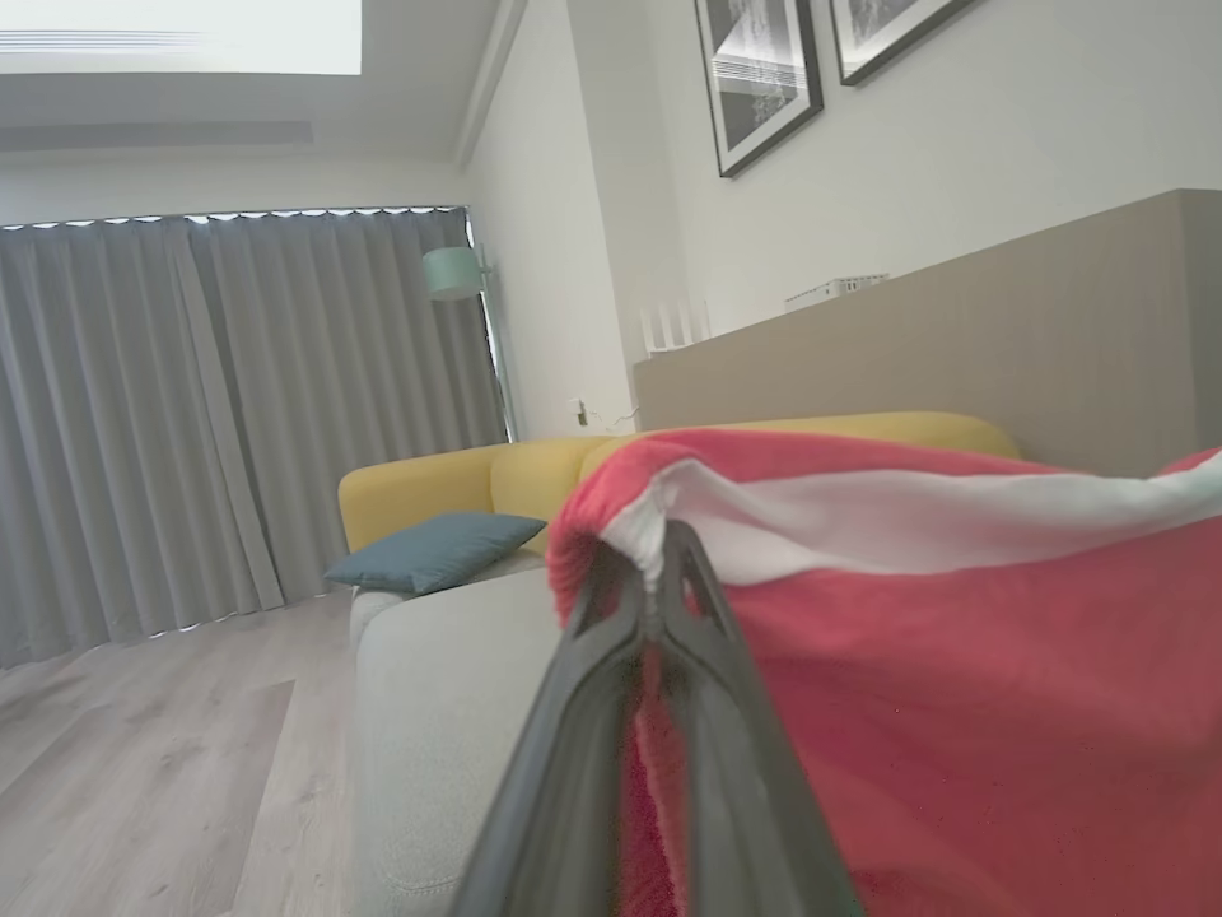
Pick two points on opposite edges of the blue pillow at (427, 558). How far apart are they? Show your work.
Real span ≈ 50.8 cm
Edges: (360, 585), (527, 518)
Span in the image = √((527 − 360)² + (585 − 518)²) = 180 px
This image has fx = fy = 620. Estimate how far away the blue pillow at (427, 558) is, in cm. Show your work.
Distance = focal length × real span ÷ span in the image = 620 × 50.8 ÷ 180 = 175.0 cm
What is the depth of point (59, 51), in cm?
218.9
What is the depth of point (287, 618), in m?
3.06
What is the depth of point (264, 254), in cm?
332.6
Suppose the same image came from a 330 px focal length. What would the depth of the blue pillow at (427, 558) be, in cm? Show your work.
Distance = focal length × real span ÷ span in the image = 330 × 50.8 ÷ 180 = 93.1 cm
